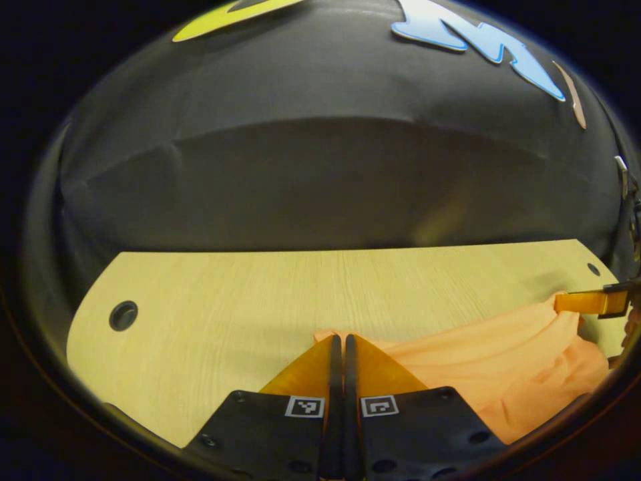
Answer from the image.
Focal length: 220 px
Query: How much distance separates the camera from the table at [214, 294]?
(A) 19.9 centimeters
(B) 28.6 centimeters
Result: (A)
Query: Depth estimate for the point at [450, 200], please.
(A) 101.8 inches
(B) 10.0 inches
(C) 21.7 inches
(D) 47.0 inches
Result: (B)
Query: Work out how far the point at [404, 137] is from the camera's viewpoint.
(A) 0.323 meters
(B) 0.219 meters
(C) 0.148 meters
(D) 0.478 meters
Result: (B)
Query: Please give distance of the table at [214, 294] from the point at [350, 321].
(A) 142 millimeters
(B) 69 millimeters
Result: (A)
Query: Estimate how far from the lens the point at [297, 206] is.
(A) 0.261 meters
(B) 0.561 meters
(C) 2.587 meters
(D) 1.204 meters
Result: (A)
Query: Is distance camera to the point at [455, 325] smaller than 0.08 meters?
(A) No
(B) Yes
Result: (A)
